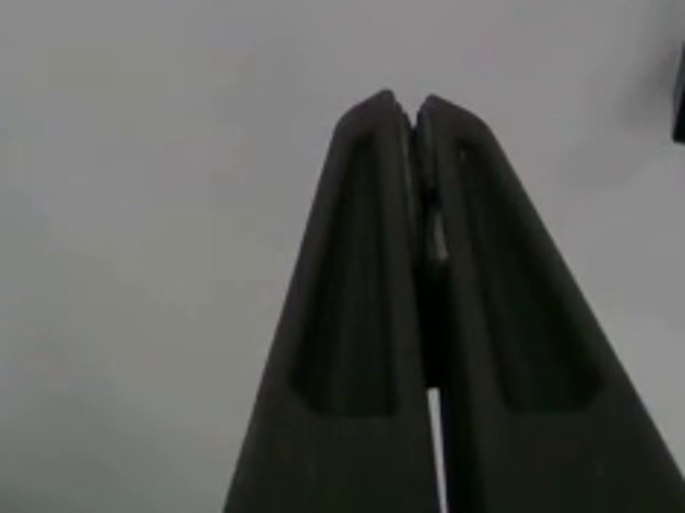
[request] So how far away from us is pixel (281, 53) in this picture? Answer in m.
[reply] 0.253m
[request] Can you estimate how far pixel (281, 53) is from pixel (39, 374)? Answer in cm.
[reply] 23.6cm
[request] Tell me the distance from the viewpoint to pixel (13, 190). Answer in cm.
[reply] 34.1cm
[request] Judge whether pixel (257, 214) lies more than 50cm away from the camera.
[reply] nope
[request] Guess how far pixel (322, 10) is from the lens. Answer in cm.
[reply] 23.8cm
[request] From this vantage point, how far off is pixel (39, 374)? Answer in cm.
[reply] 42.8cm
